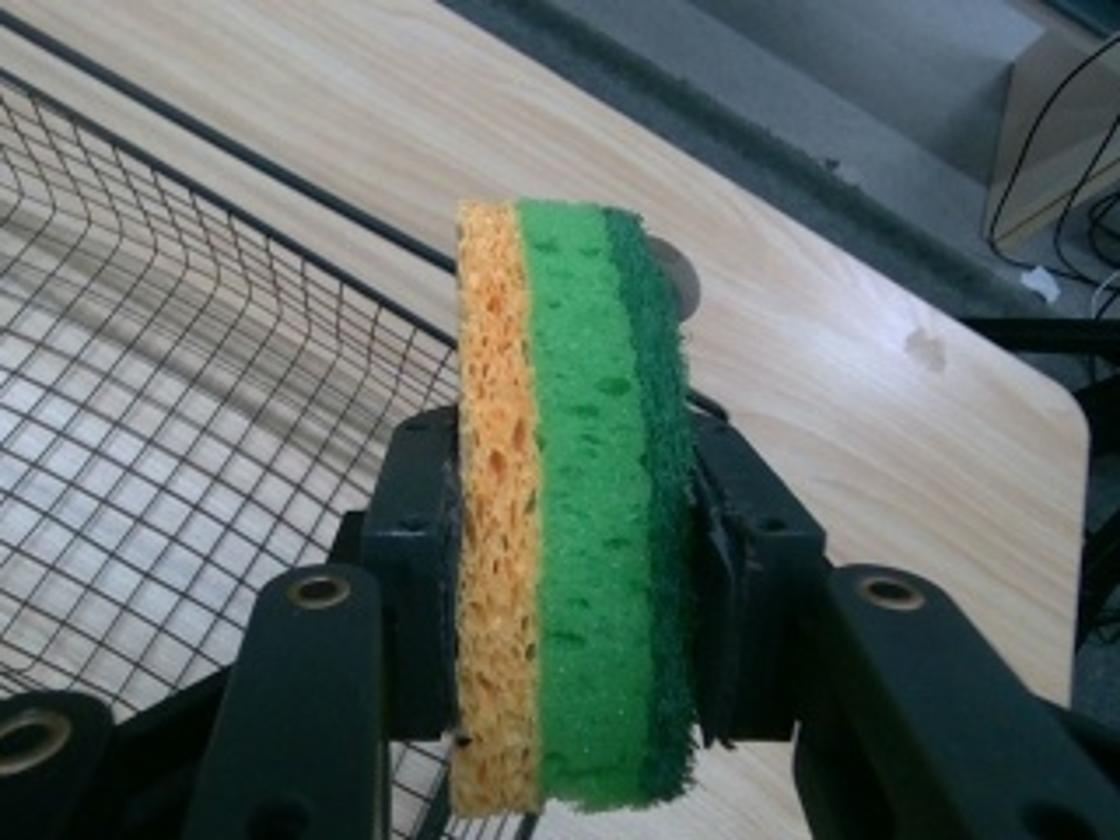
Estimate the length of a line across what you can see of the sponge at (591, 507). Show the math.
Actual span ≈ 2.4 cm
Endpoints: (467, 507), (684, 507)
Span in pixels = 684 - 467 = 217 px
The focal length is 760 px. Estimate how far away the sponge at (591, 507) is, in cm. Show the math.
Distance = focal length × actual span / span in pixels = 760 × 2.4 / 217 = 8.4 cm
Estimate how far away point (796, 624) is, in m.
0.076
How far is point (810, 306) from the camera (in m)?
0.379
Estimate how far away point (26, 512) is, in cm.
24.7
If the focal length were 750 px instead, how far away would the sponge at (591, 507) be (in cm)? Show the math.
Distance = focal length × actual span / span in pixels = 750 × 2.4 / 217 = 8.3 cm
